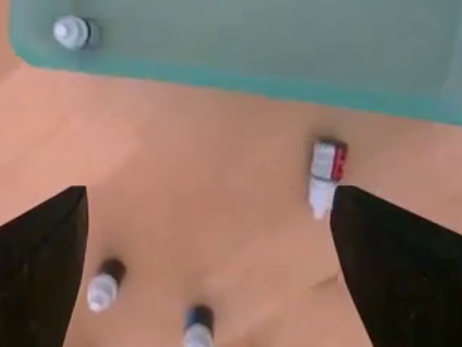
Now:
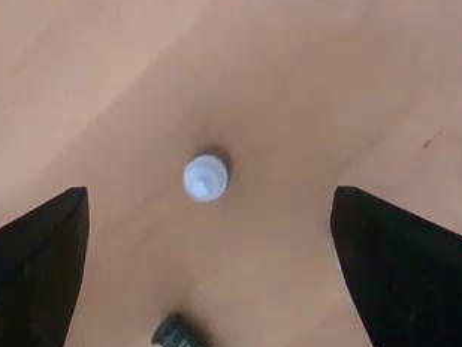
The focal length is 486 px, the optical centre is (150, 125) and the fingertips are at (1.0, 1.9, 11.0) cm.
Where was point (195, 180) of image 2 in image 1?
[94, 295]
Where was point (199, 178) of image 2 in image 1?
[97, 293]
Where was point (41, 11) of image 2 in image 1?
out of view
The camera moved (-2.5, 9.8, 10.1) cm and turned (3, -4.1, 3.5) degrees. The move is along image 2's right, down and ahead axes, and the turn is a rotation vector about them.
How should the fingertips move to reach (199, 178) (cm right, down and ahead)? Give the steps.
Same point in image 1: (97, 293)
Lens distortion: small
Corrected for the turn = (97, 293) rotated by (-3, 4.1, -3.5) degrees = (143, 323)
Shift in y = 323 − 178 = 145 px
Pixels from centre = 323 − 125 = 198 px
Depth = (focal length × move down − pixels from centre × move ahead) / shift = (486 × 9.8 − 198 × 10.1) / 145 = (4762.8 − 1999.8) / 145 = 2763 / 145 = 19.1 cm
Right of the camera = (x − centre x) × depth / focal length = (199 − 150) × 19.1 / 486 = 1.9 cm
Down from the camera = (y − centre y) × depth / focal length = (178 − 125) × 19.1 / 486 = 2.1 cm
From the fingertips = (right, down, depth) − fingertips = (1.9, 2.1, 19.1) − (1.0, 1.9, 11.0) = (0.9, 0.2, 8.1) cm
Would the fingertips close on that exact spot? no
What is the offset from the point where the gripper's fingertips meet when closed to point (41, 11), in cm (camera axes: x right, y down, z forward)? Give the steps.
Same point in image 1: out of view, so can't triangulate
Depth ≈ 23.1 cm
Right of the camera = (x − centre x) × depth / focal length = (41 − 150) × 23.1 / 486 = -5.2 cm
Down from the camera = (y − centre y) × depth / focal length = (11 − 125) × 23.1 / 486 = -5.4 cm
From the fingertips = (right, down, depth) − fingertips = (-5.2, -5.4, 23.1) − (1.0, 1.9, 11.0) = (-6.2, -7.3, 12.1) cm
Would the fingertips close on that exact spot? no
